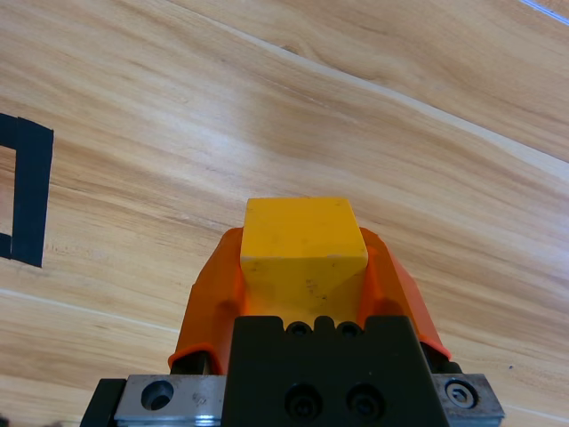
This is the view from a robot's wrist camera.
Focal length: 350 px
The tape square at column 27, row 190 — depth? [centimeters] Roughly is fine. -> 22
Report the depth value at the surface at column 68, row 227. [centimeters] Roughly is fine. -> 23
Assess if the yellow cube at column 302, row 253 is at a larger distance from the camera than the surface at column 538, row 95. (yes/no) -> No.
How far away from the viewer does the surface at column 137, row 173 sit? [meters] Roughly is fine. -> 0.22
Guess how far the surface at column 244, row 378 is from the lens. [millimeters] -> 70
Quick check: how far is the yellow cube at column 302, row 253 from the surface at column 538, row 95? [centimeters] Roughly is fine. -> 20
